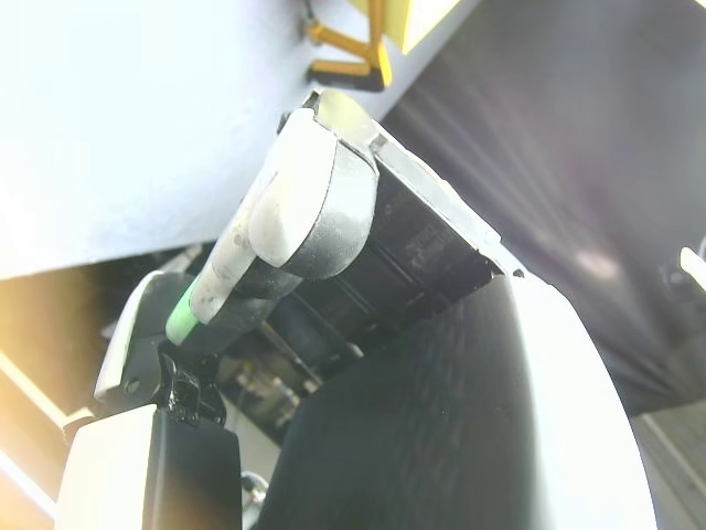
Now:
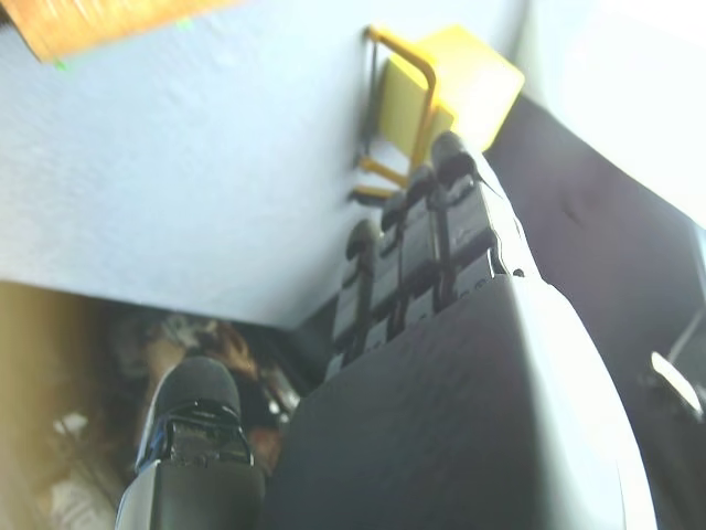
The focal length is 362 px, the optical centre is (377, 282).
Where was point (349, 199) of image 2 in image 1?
[306, 78]
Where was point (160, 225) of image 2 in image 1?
[55, 187]
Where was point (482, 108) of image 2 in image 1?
out of view
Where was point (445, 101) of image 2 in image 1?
out of view
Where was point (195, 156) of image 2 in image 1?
[46, 92]
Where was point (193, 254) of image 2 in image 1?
[121, 200]
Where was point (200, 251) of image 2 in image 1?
[127, 195]
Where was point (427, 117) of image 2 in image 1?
out of view
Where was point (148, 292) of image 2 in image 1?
[89, 250]
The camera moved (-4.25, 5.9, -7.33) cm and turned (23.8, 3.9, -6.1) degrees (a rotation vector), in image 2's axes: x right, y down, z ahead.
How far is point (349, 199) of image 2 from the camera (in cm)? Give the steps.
In image 1: (306, 78)
Lens distortion: small
Without the rotation = (306, 78) rotated by (-23.8, -3.9, 6.1) degrees = (303, 238)
Shift in x = 303 − 349 = -46 px
Pixels from centre = 303 − 377 = -74 px
Depth = (focal length × move right − pixels from centre × move ahead) / shift = (362 × (-4.25) − (-74) × (-7.33)) / (-46) = (-1538.5 − 542.42) / (-46) = -2080.92 / (-46) = 45.2 cm
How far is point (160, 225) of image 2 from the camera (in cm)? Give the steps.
In image 1: (55, 187)
Lens distortion: small
Without the rotation = (55, 187) rotated by (-23.8, -3.9, 6.1) degrees = (27, 303)
Shift in x = 27 − 160 = -133 px
Pixels from centre = 27 − 377 = -350 px
Depth = (focal length × move right − pixels from centre × move ahead) / shift = (362 × (-4.25) − (-350) × (-7.33)) / (-133) = (-1538.5 − 2565.5) / (-133) = -4104 / (-133) = 30.9 cm
